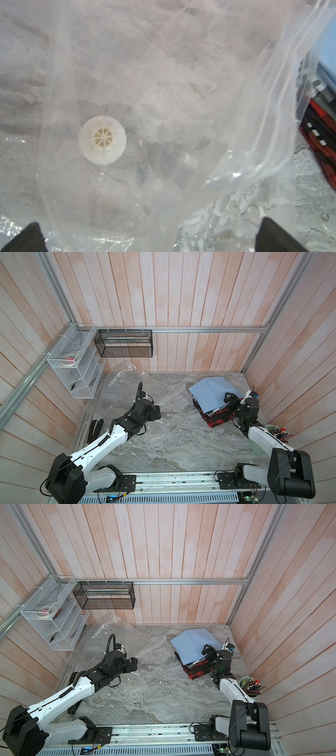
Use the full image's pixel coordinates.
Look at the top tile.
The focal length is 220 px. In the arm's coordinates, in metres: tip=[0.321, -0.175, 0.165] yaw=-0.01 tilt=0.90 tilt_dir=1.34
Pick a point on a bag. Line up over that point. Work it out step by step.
Bag: pixel (146, 59)
Going straight down, the gripper lands at: (112, 215)
Gap right in the picture ≈ 0.036 m
Gap up in the picture ≈ 0.188 m
Picture right, in the arm's axes = (cos(yaw), sin(yaw)) = (cos(-0.01), sin(-0.01)) = (1.000, -0.010)
Picture up, in the arm's axes = (-sin(yaw), cos(yaw)) = (0.010, 1.000)
Move = gap right * picture right + gap up * picture up = 0.036 * (1.000, -0.010) + 0.188 * (0.010, 1.000) = (0.038, 0.188) m
Target = tip + move = (0.321, -0.175) + (0.038, 0.188) = (0.359, 0.013) m
Distance to move = sqrt(0.038^2 + 0.188^2) = 0.192 m
Lined up before the move (within 0.02 m)? 0.192 >= 0.02, so no
